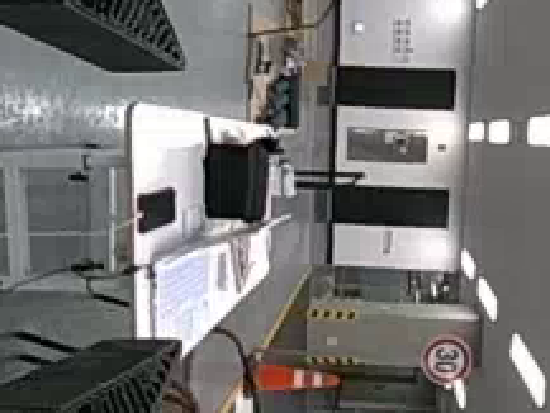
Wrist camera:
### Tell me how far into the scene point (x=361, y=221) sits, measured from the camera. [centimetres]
Its depth is about 823.4 centimetres.

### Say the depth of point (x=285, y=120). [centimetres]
Close to 540.0 centimetres.

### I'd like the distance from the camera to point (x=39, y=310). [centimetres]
I'd estimate 207.7 centimetres.

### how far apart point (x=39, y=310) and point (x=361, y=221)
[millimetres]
About 6513 millimetres, straight-line.

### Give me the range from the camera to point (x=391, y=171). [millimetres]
Looks like 8080 millimetres.

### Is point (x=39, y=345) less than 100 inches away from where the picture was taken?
yes

